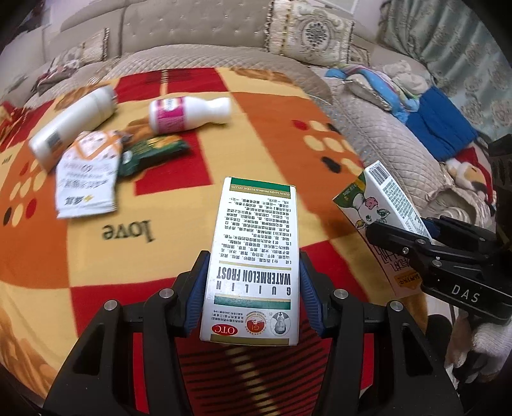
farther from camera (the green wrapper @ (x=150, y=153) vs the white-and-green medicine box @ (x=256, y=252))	green wrapper
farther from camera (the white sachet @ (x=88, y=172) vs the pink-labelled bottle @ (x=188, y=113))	pink-labelled bottle
